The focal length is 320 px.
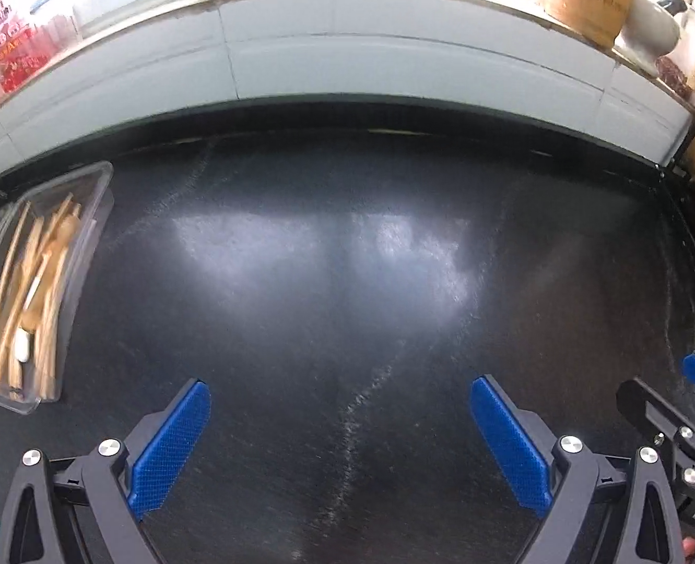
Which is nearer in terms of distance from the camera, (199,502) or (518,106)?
(199,502)

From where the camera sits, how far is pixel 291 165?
1.010 feet

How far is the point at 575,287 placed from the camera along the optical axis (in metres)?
0.249

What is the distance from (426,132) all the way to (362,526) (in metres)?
0.386

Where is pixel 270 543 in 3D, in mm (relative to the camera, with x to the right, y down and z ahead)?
(-47, 166, 150)

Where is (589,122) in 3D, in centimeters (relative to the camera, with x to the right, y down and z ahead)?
(33.3, -21.8, 30.6)

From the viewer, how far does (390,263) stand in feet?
0.831

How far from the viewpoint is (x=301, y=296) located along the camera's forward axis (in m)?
0.237

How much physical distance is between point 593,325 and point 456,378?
0.155 m

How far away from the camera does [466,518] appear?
16.0 cm

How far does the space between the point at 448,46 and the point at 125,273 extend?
390 mm

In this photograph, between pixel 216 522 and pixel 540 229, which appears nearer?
pixel 216 522

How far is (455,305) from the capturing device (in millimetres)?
237

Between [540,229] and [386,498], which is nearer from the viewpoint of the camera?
[386,498]

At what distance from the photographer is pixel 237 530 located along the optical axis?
0.152 metres

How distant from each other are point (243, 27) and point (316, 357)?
0.320m

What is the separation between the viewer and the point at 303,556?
0.147 meters
